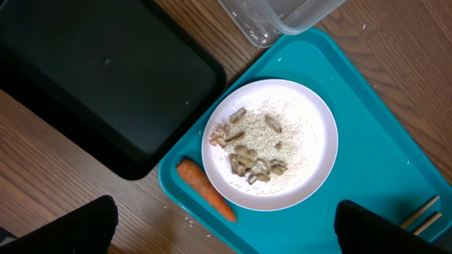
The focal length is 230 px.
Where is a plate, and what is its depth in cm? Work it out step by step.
Location: (281, 95)
Opposite edges: (202, 144), (337, 144)
Span in pixels = 337 − 202 = 135 px
Real span ≈ 18.6 cm
Depth = focal length × real span ÷ span in pixels = 230 × 18.6 ÷ 135 = 31.7 cm
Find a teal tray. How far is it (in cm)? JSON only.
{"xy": [385, 176], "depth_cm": 35.4}
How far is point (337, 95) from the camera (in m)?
0.320
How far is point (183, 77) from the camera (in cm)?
30.0
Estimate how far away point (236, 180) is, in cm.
33.1
